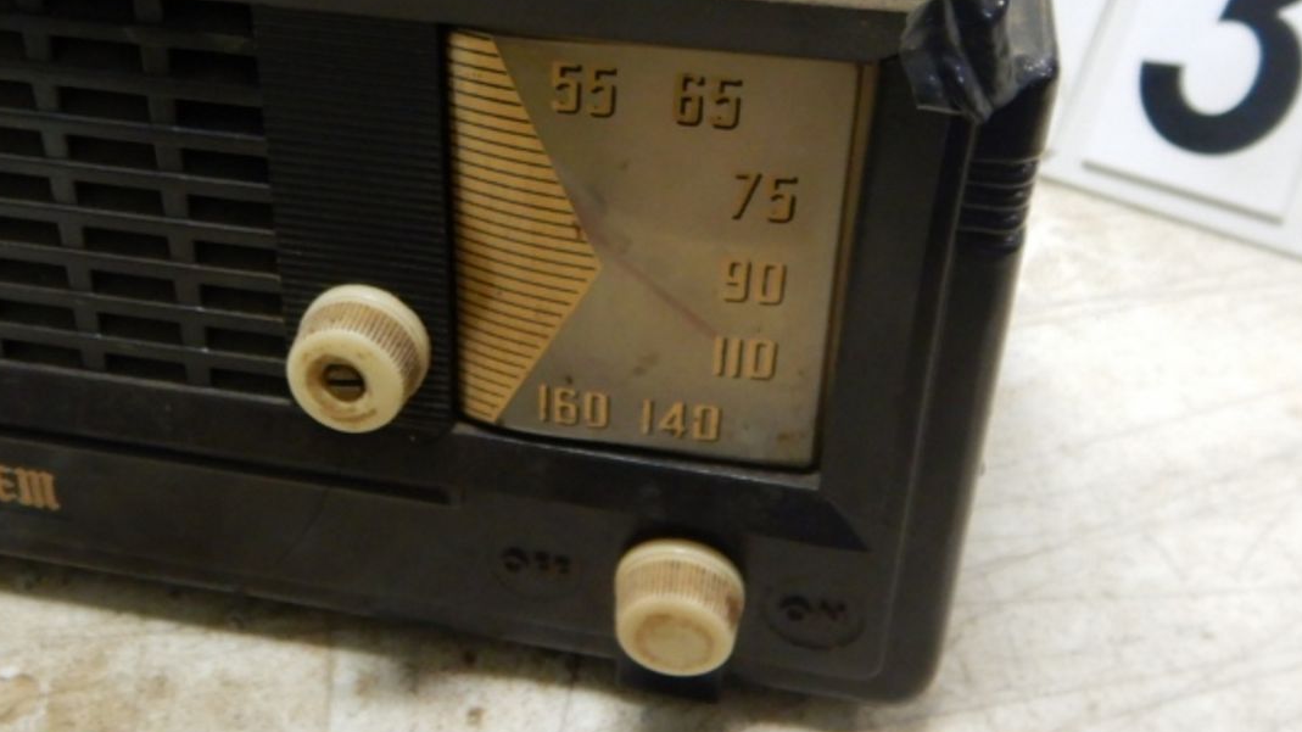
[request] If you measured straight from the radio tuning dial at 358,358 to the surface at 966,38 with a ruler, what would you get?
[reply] around 9.3 centimetres
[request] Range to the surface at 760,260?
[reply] around 30.6 centimetres
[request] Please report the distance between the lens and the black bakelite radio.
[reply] around 30.4 centimetres
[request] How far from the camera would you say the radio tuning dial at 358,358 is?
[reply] around 31.1 centimetres
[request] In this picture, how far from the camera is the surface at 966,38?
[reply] around 27.5 centimetres
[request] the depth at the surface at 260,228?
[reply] around 32.0 centimetres
